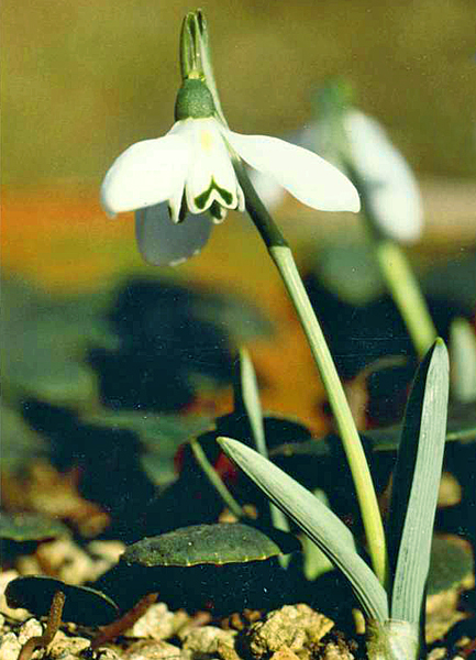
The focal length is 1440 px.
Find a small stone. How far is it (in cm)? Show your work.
Pixel: (288, 631)
Edge pixels: (243, 641), (332, 622)
Size in pixels = sqrt((332 - 243)^2 + (641 - 622)^2) = 91 px
Real size ≈ 1.5 cm
Distance from the camera = focal length * real size / size in pixels = 1440 * 1.5 / 91 = 23.7 cm
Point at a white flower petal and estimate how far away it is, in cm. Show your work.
Pixel: (298, 172)
Edge pixels: (227, 132), (360, 206)
Size in pixels = sqrt((360 - 227)^2 + (206 - 132)^2) = 152 px
Real size ≈ 2.2 cm
Distance from the camera = focal length * real size / size in pixels = 1440 * 2.2 / 152 = 20.8 cm
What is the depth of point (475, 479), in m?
0.265
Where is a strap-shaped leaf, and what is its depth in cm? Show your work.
Pixel: (418, 484)
Edge pixels: (402, 618), (438, 339)
Size in pixels = sqrt((438 - 402)^2 + (618 - 339)^2) = 281 px
Real size ≈ 4.4 cm
Distance from the camera = focal length * real size / size in pixels = 1440 * 4.4 / 281 = 22.5 cm
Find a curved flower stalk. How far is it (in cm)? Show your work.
Pixel: (220, 190)
Edge pixels: (185, 19), (383, 578)
Size in pixels = sqrt((383 - 185)^2 + (578 - 19)^2) = 593 px
Real size ≈ 8.8 cm
Distance from the camera = focal length * real size / size in pixels = 1440 * 8.8 / 593 = 21.4 cm
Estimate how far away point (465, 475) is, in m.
0.268
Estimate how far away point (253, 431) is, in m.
0.251
